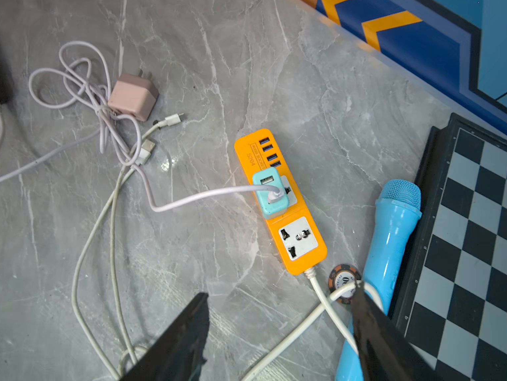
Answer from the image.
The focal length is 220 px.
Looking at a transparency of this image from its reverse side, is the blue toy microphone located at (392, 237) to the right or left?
left
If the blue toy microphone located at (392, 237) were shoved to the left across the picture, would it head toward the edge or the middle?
the middle
